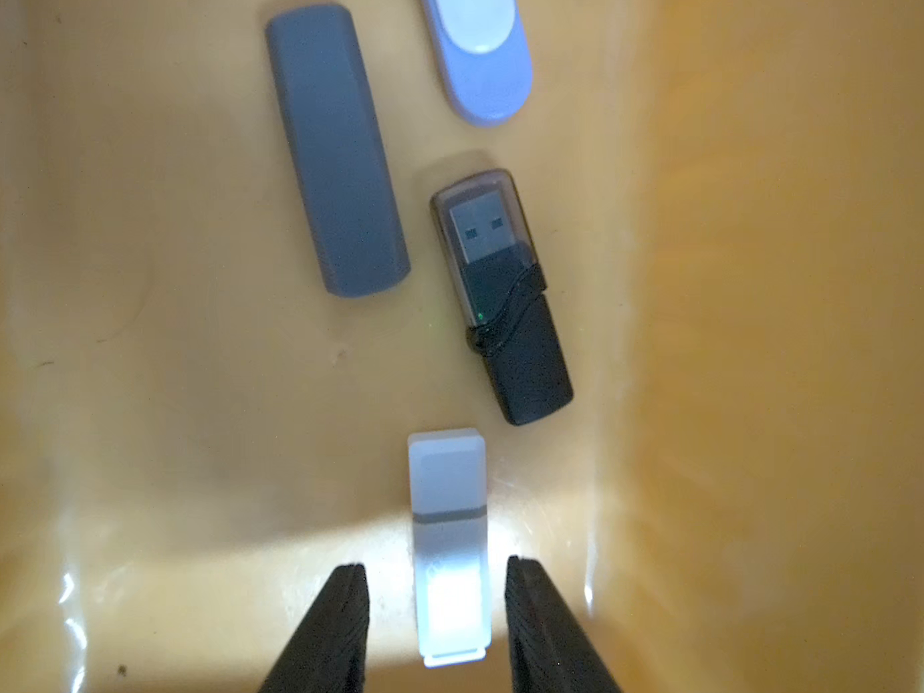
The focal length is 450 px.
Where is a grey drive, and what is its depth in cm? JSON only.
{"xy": [333, 150], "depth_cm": 9.3}
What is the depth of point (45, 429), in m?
0.099
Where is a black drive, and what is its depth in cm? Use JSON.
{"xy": [517, 331], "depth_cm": 10.2}
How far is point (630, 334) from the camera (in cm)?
10.8
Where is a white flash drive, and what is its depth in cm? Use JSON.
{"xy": [447, 498], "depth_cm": 10.9}
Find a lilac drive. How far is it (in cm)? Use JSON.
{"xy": [474, 27], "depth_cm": 9.3}
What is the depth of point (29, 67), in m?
0.090
